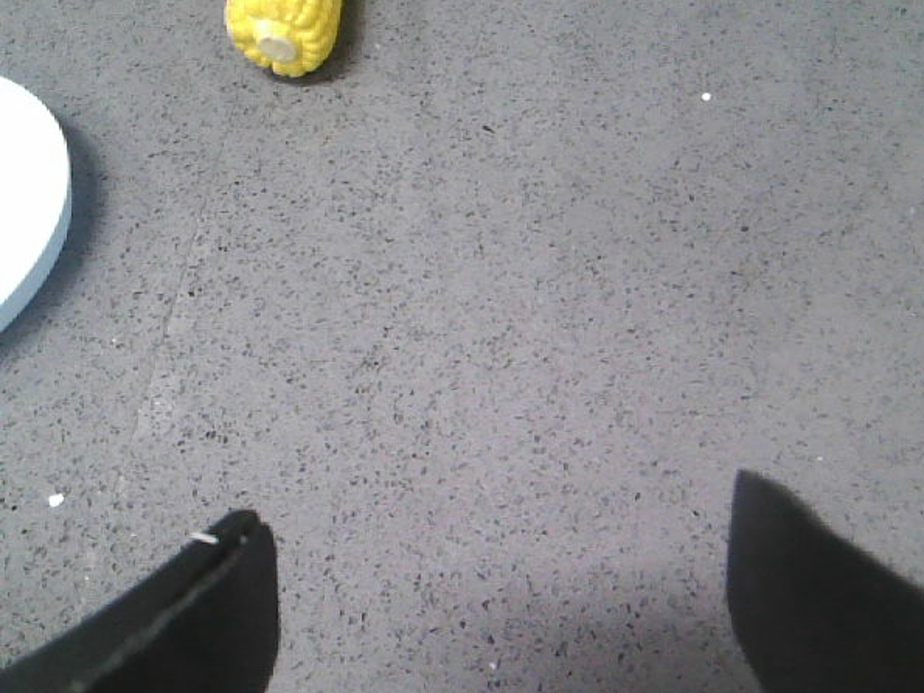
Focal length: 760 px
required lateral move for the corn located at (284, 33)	Left
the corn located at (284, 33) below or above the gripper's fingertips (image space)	Above
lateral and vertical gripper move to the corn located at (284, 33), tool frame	10.0 centimeters to the left / 8.3 centimeters up
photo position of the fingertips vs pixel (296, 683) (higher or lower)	Higher
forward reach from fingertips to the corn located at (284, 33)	28.1 centimeters
